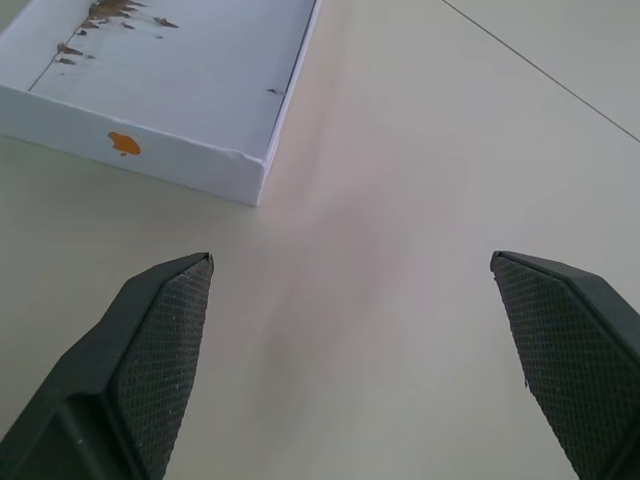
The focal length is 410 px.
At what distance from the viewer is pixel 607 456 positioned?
64 millimetres

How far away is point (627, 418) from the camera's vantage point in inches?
2.35

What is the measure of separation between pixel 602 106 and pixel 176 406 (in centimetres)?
32.6

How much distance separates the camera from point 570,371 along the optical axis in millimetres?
71

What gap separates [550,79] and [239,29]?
8.31 inches

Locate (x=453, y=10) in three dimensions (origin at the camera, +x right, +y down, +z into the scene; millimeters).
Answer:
(95, -163, 289)

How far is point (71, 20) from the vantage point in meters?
0.186

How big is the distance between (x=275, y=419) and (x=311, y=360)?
0.080ft

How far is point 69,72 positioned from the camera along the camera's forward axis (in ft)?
0.592

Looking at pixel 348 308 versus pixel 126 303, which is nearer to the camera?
pixel 126 303

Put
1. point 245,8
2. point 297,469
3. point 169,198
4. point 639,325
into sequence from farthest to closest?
point 245,8, point 169,198, point 297,469, point 639,325

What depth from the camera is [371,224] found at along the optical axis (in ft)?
0.601

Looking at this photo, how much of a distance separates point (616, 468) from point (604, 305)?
25 mm

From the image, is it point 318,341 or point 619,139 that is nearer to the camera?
point 318,341

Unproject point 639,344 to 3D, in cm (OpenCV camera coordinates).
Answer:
(4.8, 1.6, 6.1)

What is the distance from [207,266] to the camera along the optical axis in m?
0.098

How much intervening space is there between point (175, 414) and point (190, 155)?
0.098m

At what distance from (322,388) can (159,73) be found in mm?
160

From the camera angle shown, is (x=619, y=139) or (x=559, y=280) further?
(x=619, y=139)

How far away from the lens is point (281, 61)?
0.213 meters

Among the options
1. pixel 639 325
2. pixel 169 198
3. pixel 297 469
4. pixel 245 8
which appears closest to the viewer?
pixel 639 325

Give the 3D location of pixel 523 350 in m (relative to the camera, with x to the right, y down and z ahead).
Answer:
(0.044, 0.024, 0.088)

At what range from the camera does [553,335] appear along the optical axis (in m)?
0.076
